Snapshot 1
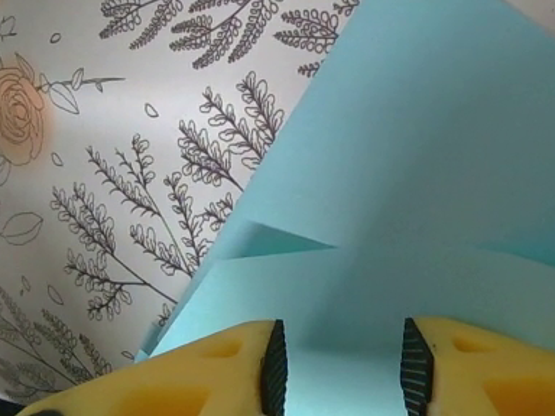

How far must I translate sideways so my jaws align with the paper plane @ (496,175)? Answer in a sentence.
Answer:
The off-center distance of the paper plane @ (496,175) from the gripper centerline is 2.2 centimetres to the right.
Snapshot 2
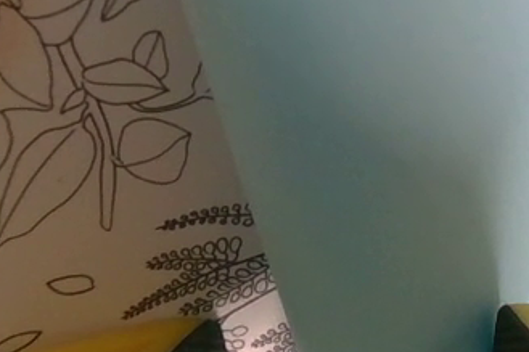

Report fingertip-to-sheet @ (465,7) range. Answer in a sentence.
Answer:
The sheet @ (465,7) sits 5.1 centimetres from the gripper's fingertips.
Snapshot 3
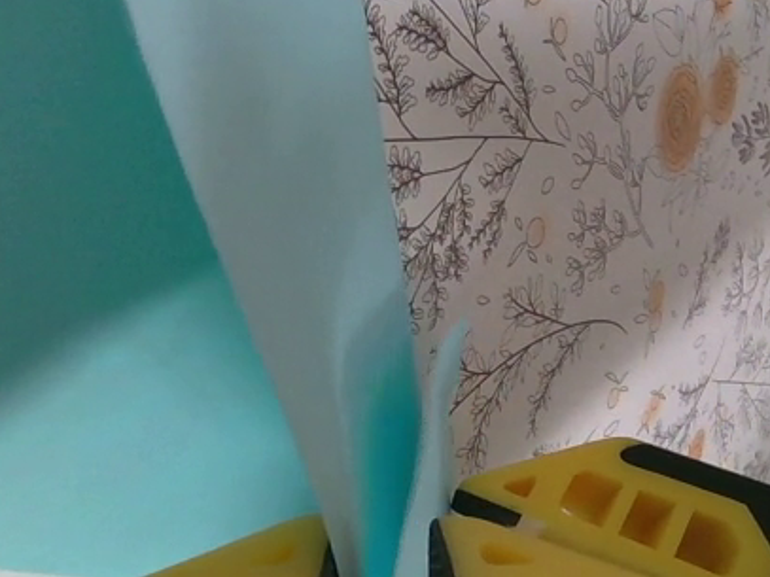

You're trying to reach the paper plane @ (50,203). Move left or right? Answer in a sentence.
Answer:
Measured against the claw, the paper plane @ (50,203) lies left.
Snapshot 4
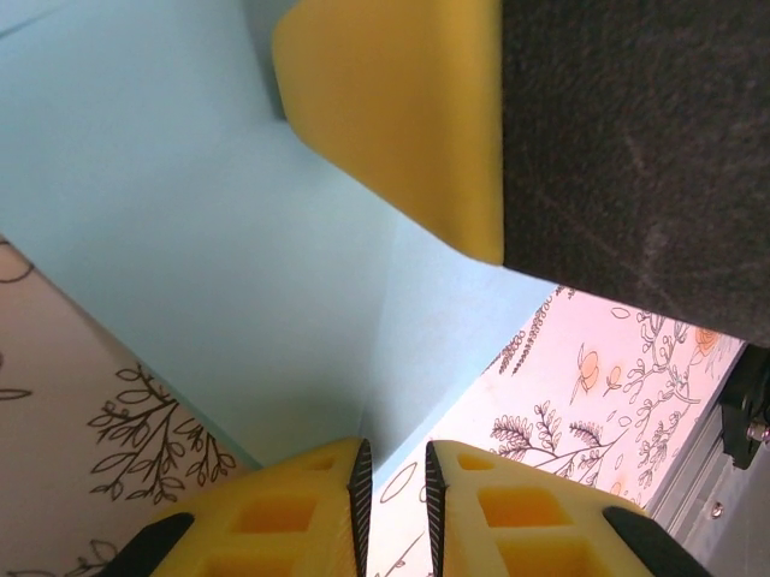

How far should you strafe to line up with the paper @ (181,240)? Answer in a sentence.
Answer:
Taken left-right from the claw, the paper @ (181,240) is located 3.1 centimetres to the left.
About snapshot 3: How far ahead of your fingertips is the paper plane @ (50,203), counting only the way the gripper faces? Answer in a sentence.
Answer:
Along the tool axis, the paper plane @ (50,203) sits beyond the tool tip by 3.2 centimetres.
